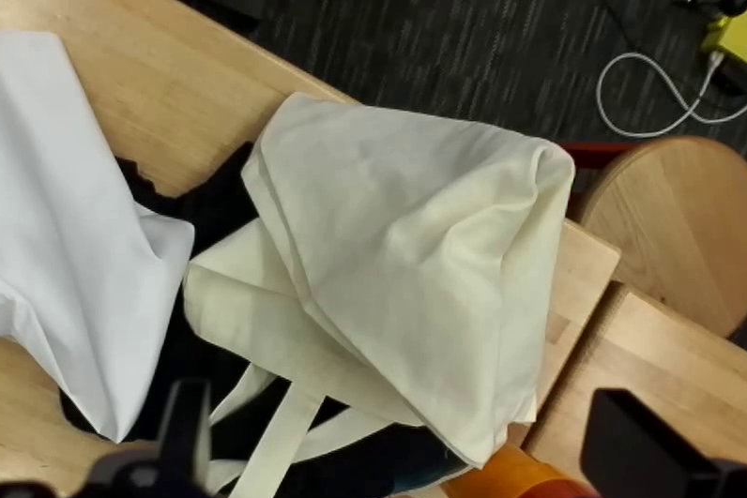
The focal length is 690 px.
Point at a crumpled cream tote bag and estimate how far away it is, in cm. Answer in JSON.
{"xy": [405, 233], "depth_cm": 36.9}
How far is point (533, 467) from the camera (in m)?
0.526
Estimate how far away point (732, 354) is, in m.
0.689
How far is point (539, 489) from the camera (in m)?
0.491
